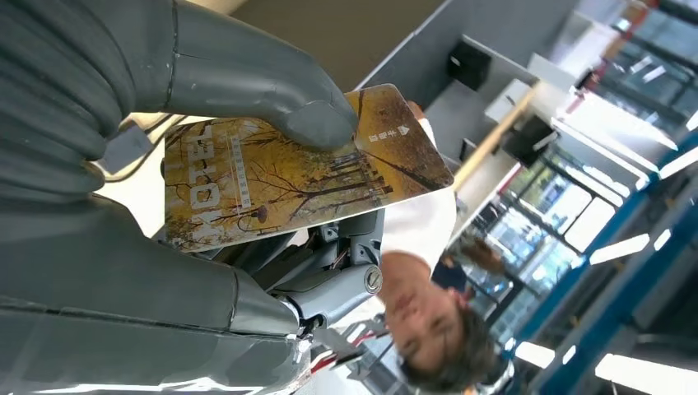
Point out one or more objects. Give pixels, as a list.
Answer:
- yellow tree-printed hotel key card (288, 172)

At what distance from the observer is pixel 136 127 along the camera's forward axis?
0.460 m

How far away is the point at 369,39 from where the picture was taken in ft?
1.233

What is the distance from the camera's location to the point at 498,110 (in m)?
2.978
